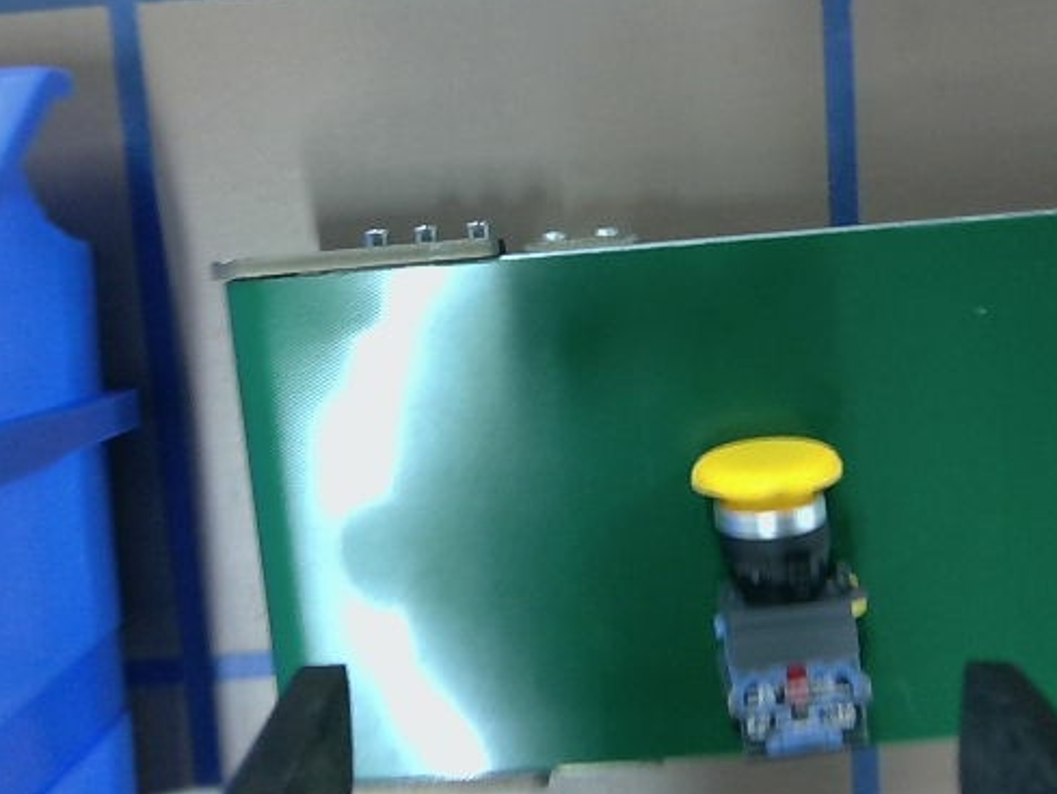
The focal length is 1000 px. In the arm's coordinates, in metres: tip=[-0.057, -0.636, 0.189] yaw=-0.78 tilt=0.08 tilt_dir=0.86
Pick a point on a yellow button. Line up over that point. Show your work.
Yellow button: pixel (766, 472)
Where the gripper would land: (637, 512)
Error right in the picture ≈ 0.035 m
Error up in the picture ≈ 0.013 m
Picture right, in the arm's axes = (cos(yaw), sin(yaw)) = (cos(-0.78), sin(-0.78)) = (0.711, -0.703)
Picture up, in the arm's axes = (-sin(yaw), cos(yaw)) = (0.703, 0.711)
Move = error right × picture right + error up × picture up = 0.035 × (0.711, -0.703) + 0.013 × (0.703, 0.711) = (0.034, -0.015) m
Target = tip + move = (-0.057, -0.636) + (0.034, -0.015) = (-0.023, -0.651) m
Length of the move = √(0.034² + (-0.015)²) = 0.037 m
Lined up to begin with (within 0.02 m)? 0.037 ≥ 0.02, so no
